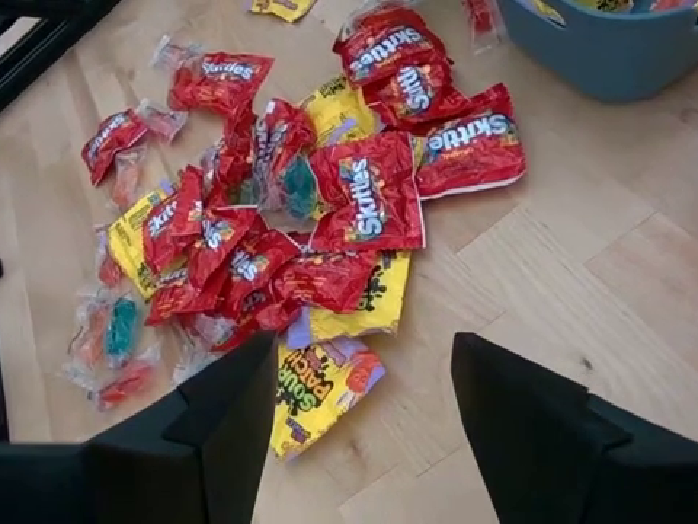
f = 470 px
Q1. Drawing a vertical divider line midway between the yellow packet near (332, 371) and the red packet near (474, 153), which side of it is the yellow packet near (332, 371) on, left or right?
A1. left

Q2. With x set to the yellow packet near (332, 371)'s center column, would img[:, :x] contain the red packet near (474, 153)'s center?
A2. no

